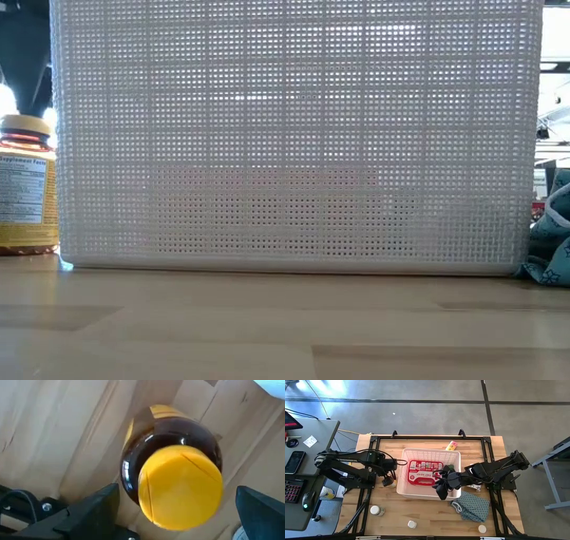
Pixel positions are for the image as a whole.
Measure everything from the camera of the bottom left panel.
Q1. Tell me how far into the scene the amber bottle located at (171, 481) sits, measured from the camera.
A. 7.0 cm
B. 10.0 cm
A1. B. 10.0 cm

Q2. Move the end effector until it points at the amber bottle located at (171, 481) — how far in each direction, sideways and vertical?
A2. Left 0.6 cm / up 1.2 cm.

